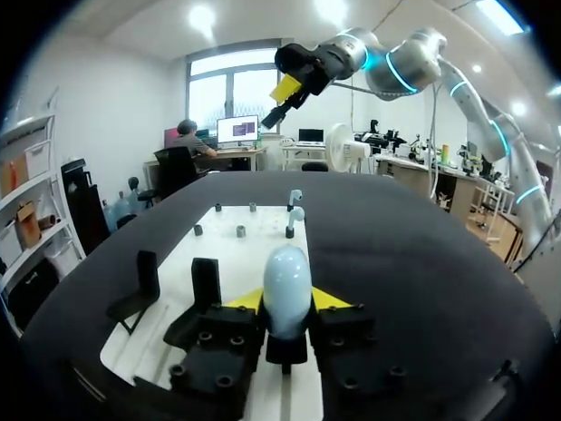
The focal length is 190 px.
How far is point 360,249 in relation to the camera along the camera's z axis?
0.680 ft

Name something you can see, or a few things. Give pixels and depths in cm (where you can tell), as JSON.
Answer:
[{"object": "black stand", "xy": [287, 347], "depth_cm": 7.2}, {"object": "light blue earbud case", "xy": [287, 273]}]

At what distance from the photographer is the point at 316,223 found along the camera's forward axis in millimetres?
273

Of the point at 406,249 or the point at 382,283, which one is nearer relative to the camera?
the point at 382,283

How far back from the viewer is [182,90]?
8.062 feet

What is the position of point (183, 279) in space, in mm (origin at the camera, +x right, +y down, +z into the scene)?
(-91, 64, 153)

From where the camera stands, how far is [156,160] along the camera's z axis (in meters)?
2.201

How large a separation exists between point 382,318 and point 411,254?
112 mm

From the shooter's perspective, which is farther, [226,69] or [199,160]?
[226,69]

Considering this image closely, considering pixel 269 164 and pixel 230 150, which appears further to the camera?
pixel 269 164

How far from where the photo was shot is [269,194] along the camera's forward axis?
40.2 cm

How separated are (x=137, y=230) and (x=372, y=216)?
1.322ft

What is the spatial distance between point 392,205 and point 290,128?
8.249 ft

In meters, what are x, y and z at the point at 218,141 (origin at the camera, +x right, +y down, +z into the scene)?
(-0.809, -0.899, 2.299)

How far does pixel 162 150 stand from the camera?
57.32 inches

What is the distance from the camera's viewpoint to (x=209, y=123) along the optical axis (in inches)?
106.04

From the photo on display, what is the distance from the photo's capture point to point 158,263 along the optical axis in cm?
18.0

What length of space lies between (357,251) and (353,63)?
1.132 ft
